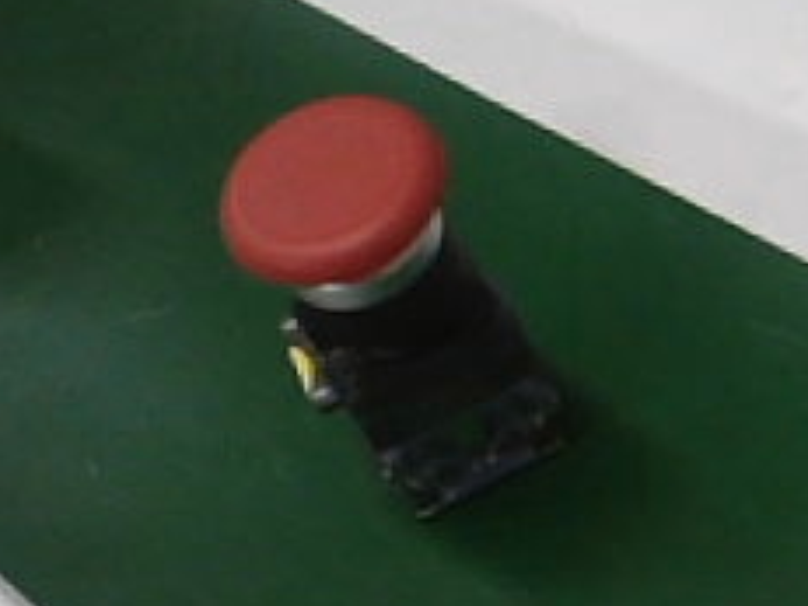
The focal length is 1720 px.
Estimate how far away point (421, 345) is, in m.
0.297
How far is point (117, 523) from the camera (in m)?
0.341
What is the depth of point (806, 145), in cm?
45.0
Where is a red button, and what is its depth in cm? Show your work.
Pixel: (330, 197)
Edge pixels: (225, 190), (442, 190)
Span in the image = 442 - 225 = 217 px
Actual span ~ 3.6 cm
Distance from the camera = focal length * actual span / span in the image = 1720 * 3.6 / 217 = 28.5 cm
